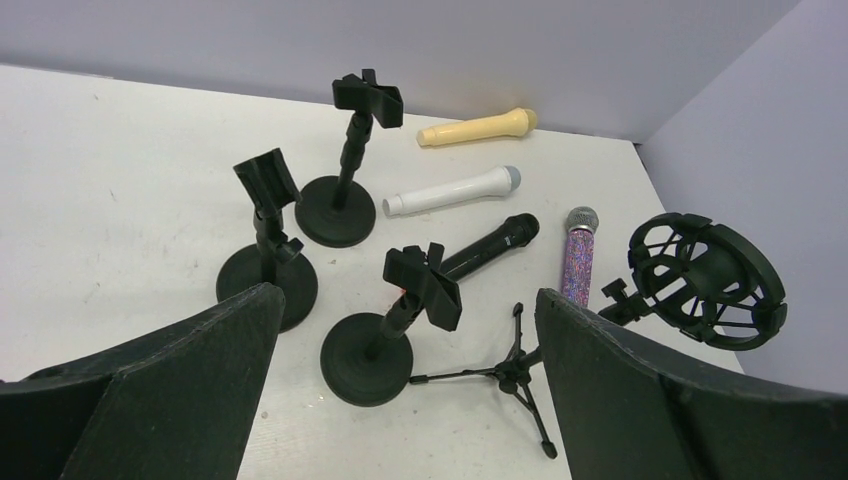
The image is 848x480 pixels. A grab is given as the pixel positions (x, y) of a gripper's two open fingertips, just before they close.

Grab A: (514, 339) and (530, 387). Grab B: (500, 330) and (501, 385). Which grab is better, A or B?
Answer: A

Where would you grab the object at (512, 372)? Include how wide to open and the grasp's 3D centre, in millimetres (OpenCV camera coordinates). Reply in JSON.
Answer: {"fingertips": [[503, 347], [537, 386]], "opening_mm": 57, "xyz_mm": [114, 140, 498]}

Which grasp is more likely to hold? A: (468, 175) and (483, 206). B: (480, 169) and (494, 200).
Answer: A

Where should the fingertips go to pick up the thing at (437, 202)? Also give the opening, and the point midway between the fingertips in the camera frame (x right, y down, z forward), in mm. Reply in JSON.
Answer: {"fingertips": [[441, 178], [462, 215]], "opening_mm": 70, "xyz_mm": [47, -75, 673]}

